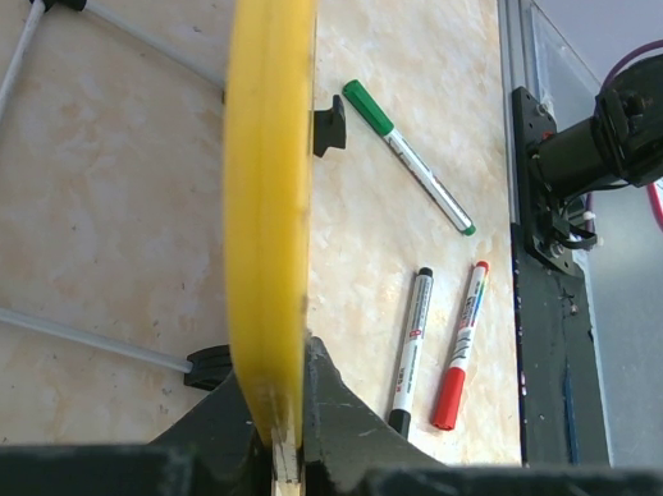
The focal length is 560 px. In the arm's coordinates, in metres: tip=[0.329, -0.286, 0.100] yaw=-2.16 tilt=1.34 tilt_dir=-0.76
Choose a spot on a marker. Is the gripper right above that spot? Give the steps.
Marker: at (357, 95)
Going straight down, the gripper lands at: (152, 403)
Error right in the picture: about 0.118 m
Error up in the picture: about 0.215 m
Picture right, in the arm's axes = (cos(yaw), sin(yaw)) = (cos(-2.16), sin(-2.16)) = (-0.556, -0.831)
Picture up, in the arm's axes = (-sin(yaw), cos(yaw)) = (0.831, -0.556)
Move = error right * picture right + error up * picture up = 0.118 * (-0.556, -0.831) + 0.215 * (0.831, -0.556) = (0.113, -0.218) m
Target = tip + move = (0.329, -0.286) + (0.113, -0.218) = (0.442, -0.504) m
Distance to move = sqrt(0.113^2 + (-0.218)^2) = 0.246 m
Lined up (within 0.02 m)? 0.246 >= 0.02, so no
